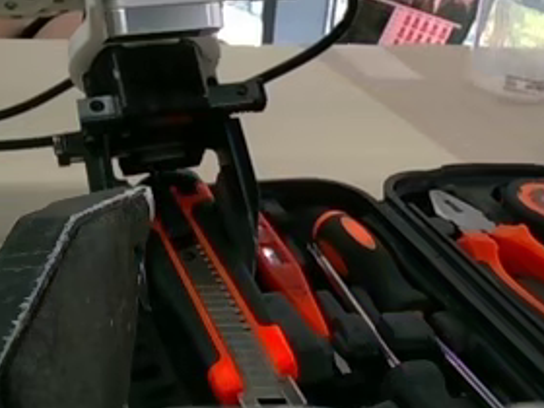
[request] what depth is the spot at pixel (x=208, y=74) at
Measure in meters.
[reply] roughly 0.303 m
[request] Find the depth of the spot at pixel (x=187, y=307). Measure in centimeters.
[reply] roughly 27.0 cm
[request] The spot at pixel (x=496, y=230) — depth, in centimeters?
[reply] roughly 37.4 cm
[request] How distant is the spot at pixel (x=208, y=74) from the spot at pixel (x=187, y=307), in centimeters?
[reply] roughly 9.3 cm
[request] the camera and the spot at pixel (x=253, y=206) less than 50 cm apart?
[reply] yes
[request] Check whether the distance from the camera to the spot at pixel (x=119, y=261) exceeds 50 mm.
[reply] yes
